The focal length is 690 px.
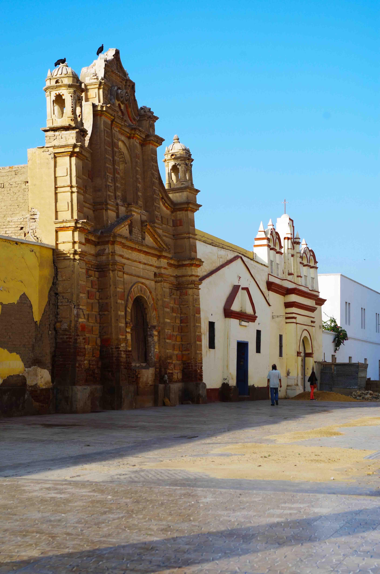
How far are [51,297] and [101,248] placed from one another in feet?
7.60

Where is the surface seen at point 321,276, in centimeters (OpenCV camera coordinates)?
(889, -70, 4659)

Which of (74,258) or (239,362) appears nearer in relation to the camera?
(74,258)

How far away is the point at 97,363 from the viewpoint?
19.0 meters

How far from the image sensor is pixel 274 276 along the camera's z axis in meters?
32.9

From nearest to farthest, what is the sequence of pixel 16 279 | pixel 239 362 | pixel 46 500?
pixel 46 500
pixel 16 279
pixel 239 362

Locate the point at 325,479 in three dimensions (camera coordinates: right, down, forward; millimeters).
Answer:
(1518, 2156, 7734)

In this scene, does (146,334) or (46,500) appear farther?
(146,334)

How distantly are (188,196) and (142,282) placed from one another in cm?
490

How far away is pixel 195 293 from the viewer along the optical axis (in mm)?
23812

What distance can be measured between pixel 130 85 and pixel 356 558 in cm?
2004

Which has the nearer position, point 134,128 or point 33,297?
point 33,297

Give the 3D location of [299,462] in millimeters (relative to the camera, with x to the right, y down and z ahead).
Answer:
(1449, 2321, 9148)

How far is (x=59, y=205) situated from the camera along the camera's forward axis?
61.2ft

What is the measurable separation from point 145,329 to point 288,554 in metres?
17.2

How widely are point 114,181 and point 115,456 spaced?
1230cm

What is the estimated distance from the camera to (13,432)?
498 inches

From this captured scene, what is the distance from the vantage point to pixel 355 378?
3538 centimetres

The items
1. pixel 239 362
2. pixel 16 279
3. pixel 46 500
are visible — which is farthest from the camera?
pixel 239 362

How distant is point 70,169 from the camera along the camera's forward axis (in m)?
18.8

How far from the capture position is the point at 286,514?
5820 mm

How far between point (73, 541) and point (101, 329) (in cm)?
1431

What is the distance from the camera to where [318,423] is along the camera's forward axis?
52.1 ft
